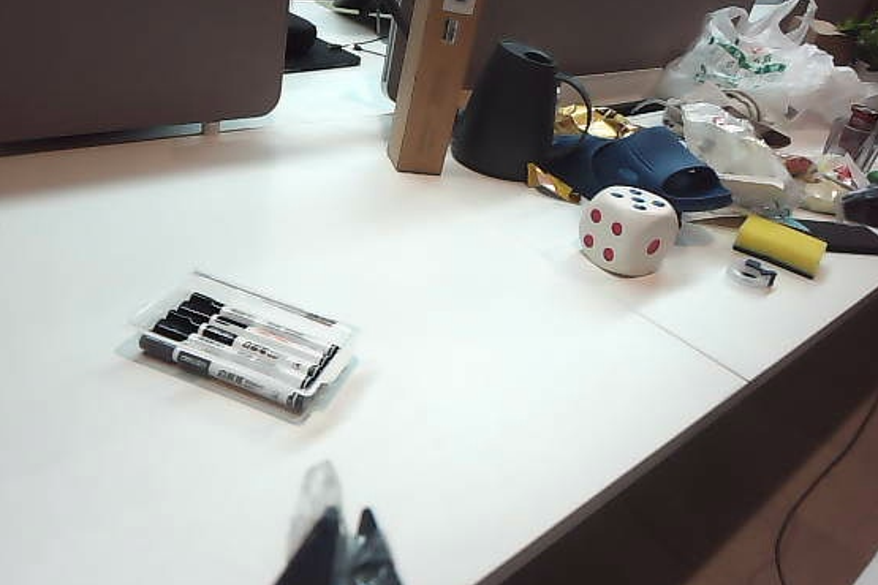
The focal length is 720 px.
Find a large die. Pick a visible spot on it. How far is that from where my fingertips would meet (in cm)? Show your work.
Where the fingertips would meet: at (345, 537), depth ≈ 9.5 cm
Large die: at (628, 228), depth ≈ 80.4 cm
Forward = object depth - fingertip depth = 80.4 - 9.5 = 70.9 cm
Right of the fingertips ≈ 24.8 cm
Down from the fingertips ≈ -6.2 cm
Straight-line distance = √(forward² + right² + down²) = √(70.9² + 24.8² + (-6.2)²) = 75.4 cm
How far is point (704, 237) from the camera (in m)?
0.97
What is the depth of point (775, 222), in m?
1.02
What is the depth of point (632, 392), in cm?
64.3
